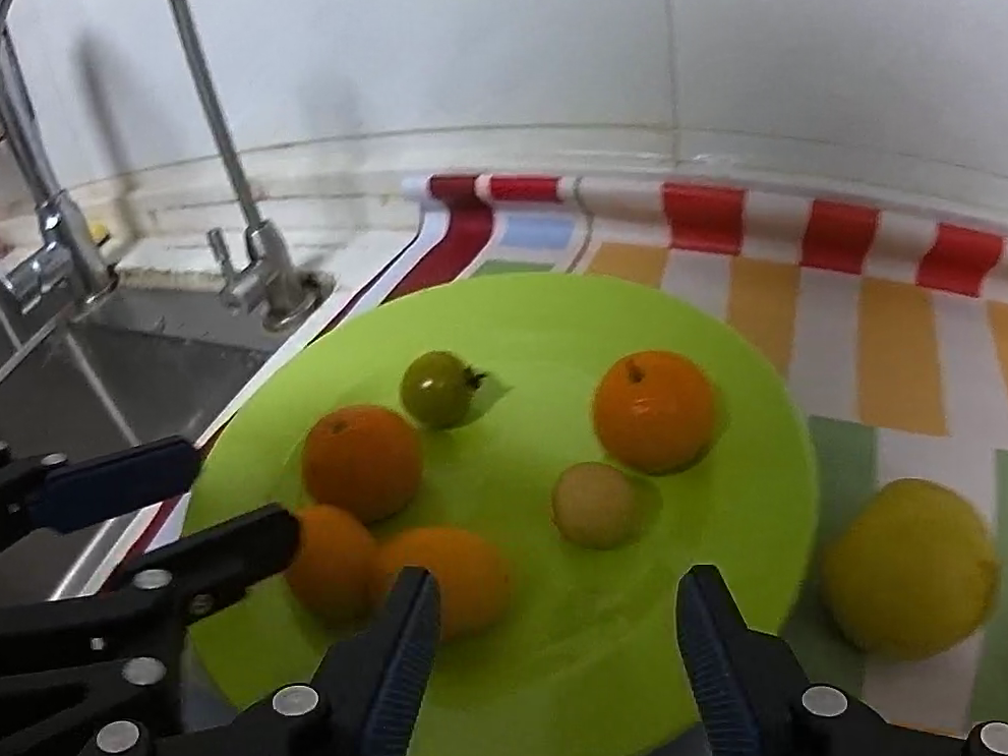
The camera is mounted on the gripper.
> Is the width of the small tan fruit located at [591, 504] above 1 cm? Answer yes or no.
yes
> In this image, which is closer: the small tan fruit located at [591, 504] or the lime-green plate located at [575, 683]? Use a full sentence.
Of the small tan fruit located at [591, 504] and the lime-green plate located at [575, 683], nearest the camera position is the lime-green plate.
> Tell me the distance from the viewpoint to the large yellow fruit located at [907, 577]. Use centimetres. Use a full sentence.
The camera sees the large yellow fruit located at [907, 577] at a depth of 13.4 cm.
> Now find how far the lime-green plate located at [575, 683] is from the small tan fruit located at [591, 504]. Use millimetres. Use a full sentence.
The real-world distance between the small tan fruit located at [591, 504] and the lime-green plate located at [575, 683] is approximately 54 mm.
